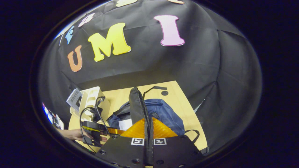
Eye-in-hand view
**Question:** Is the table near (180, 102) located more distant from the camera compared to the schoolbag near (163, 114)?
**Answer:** yes

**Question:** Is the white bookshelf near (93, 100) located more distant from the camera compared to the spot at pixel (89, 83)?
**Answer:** no

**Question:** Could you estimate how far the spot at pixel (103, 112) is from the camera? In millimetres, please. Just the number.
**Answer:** 448

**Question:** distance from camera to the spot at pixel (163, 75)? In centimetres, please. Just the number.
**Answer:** 63.8

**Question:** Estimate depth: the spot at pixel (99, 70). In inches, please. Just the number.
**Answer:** 23.4

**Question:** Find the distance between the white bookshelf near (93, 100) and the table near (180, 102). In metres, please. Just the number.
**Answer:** 0.606

